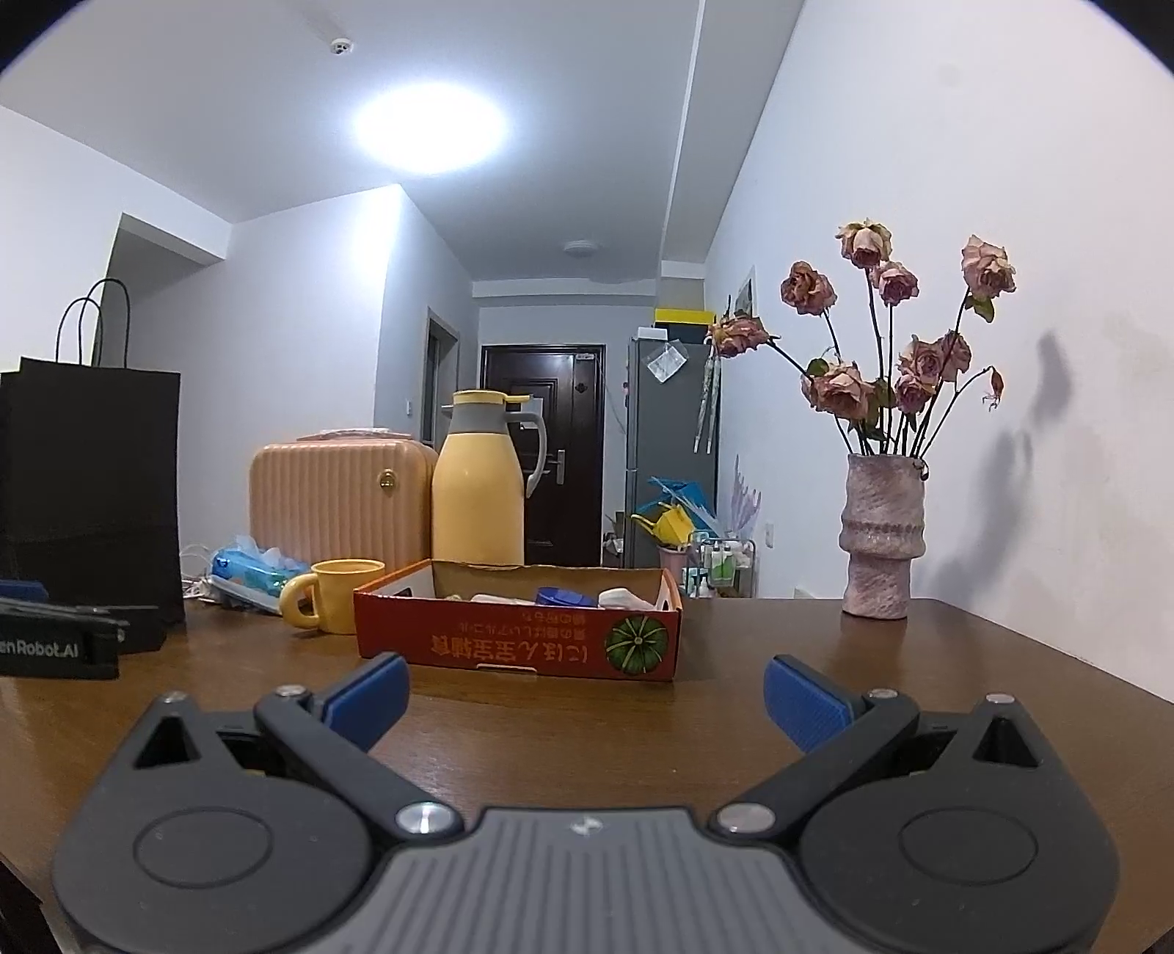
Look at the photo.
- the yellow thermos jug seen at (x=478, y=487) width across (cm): 14.9
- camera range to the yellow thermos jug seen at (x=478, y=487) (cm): 75.0
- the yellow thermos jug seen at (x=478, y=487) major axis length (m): 0.251
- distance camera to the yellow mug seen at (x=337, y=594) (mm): 589
